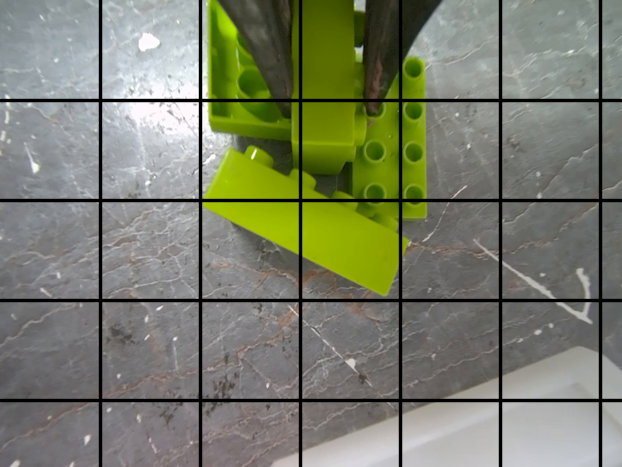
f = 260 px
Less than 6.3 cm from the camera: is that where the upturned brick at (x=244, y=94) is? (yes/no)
No.
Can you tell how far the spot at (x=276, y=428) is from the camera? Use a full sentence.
The camera sees the spot at (x=276, y=428) at a depth of 10.7 cm.
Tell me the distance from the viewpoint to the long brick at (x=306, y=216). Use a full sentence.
From where the picture was taken, the long brick at (x=306, y=216) is about 8.3 cm away.
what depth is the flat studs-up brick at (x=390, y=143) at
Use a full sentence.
Looking through the camera, the flat studs-up brick at (x=390, y=143) is about 10.7 cm away.
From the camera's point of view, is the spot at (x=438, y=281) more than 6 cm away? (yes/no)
Yes.
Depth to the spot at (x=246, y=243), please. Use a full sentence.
Along the camera's viewing axis, the spot at (x=246, y=243) is 11.3 cm out.
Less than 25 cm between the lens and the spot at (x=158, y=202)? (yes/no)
Yes.
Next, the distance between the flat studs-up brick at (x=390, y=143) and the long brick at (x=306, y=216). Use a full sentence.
The straight-line distance between the flat studs-up brick at (x=390, y=143) and the long brick at (x=306, y=216) is 5.2 cm.
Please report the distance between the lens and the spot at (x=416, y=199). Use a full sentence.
The spot at (x=416, y=199) sits 10.4 cm from the camera.
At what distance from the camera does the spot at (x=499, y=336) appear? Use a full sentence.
Looking through the camera, the spot at (x=499, y=336) is about 11.3 cm away.
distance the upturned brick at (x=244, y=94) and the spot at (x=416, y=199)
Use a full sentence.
The segment joining the upturned brick at (x=244, y=94) and the spot at (x=416, y=199) has a length of 7.6 cm.
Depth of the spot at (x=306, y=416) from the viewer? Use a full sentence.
The photo places the spot at (x=306, y=416) at a depth of 10.8 cm.
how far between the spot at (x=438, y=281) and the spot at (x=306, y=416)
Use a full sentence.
Taking depth into account, the spot at (x=438, y=281) and the spot at (x=306, y=416) are 7.9 cm apart.
